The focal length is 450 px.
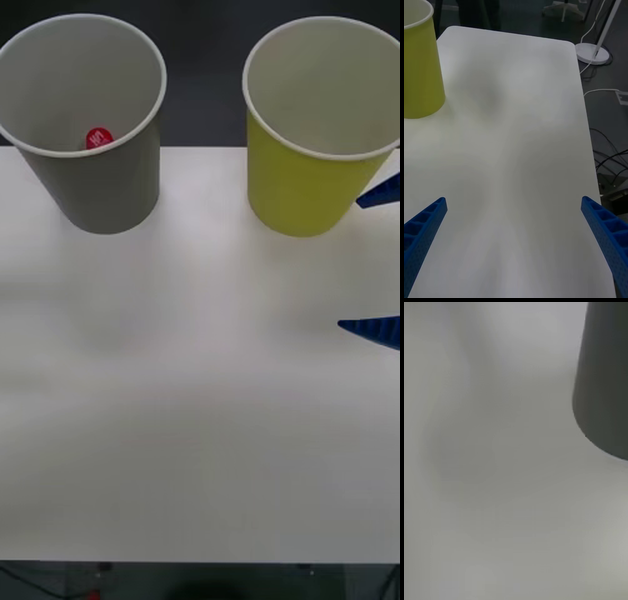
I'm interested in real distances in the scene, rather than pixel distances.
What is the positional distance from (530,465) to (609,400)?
0.118 m

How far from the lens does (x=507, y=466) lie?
517mm

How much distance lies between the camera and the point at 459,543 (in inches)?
18.19

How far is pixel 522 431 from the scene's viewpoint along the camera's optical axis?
54.4 cm

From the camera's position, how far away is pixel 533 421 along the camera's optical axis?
552 mm

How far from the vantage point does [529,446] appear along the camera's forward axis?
0.534 meters

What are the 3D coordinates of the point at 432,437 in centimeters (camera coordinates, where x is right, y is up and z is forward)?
(-9.9, 1.5, 53.0)

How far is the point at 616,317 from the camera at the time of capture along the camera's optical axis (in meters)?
0.382

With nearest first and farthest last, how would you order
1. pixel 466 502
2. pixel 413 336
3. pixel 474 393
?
pixel 466 502
pixel 474 393
pixel 413 336

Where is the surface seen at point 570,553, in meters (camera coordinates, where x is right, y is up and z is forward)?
(0.058, -0.109, 0.467)

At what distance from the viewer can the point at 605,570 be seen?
46.0 cm

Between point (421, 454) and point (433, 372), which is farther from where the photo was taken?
point (433, 372)

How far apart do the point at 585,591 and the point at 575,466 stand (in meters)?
0.148

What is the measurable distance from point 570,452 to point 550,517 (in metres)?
0.088

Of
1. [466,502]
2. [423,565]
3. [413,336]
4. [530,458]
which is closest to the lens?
[423,565]

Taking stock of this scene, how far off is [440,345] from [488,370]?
0.253 feet

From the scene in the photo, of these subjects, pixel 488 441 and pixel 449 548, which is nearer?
pixel 449 548

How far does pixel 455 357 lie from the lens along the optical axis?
1.961 ft

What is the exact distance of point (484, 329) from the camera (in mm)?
627

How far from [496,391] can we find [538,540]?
20.5 centimetres

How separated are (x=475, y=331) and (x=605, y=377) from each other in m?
0.248

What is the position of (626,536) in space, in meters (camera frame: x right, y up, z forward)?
(0.120, -0.094, 0.482)

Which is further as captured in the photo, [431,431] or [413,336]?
[413,336]
